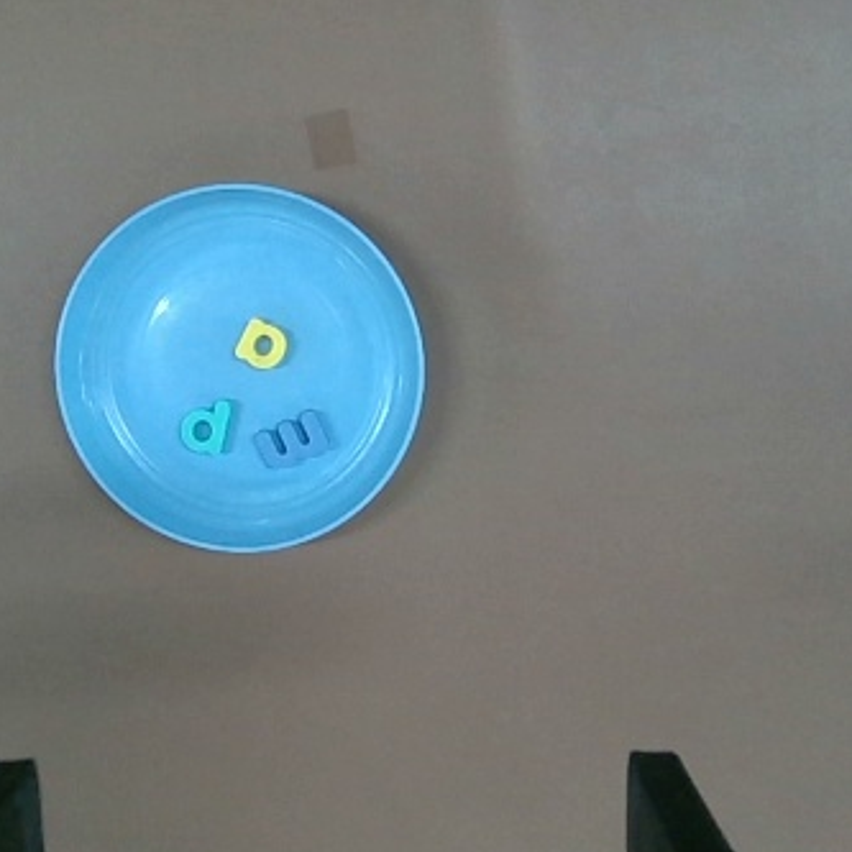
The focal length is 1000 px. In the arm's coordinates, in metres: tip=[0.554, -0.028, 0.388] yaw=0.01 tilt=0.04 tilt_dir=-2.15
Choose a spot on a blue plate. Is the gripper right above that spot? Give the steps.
Blue plate: at (239, 367)
Going straight down, the gripper lands at: (398, 432)
Error right in the image ≈ -0.088 m
Error up in the image ≈ 0.036 m
Image right, in the arm's axes = (cos(yaw), sin(yaw)) = (cos(0.01), sin(0.01)) = (1.000, 0.010)
Image up, in the arm's axes = (-sin(yaw), cos(yaw)) = (-0.010, 1.000)
Move = error right × image right + error up × image up = -0.088 × (1.000, 0.010) + 0.036 × (-0.010, 1.000) = (-0.088, 0.035) m
Target = tip + move = (0.554, -0.028) + (-0.088, 0.035) = (0.466, 0.007) m
Distance to move = √((-0.088)² + 0.035²) = 0.095 m
Lined up (within 0.02 m)? 0.095 ≥ 0.02, so no
